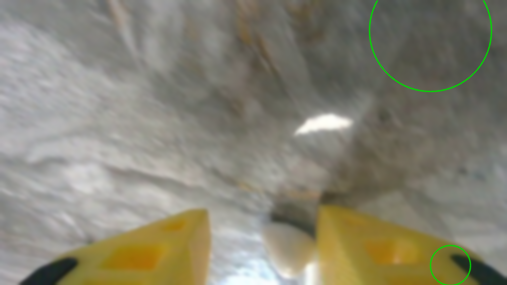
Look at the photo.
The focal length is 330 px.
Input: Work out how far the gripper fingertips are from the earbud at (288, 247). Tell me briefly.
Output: About 0.011 metres.
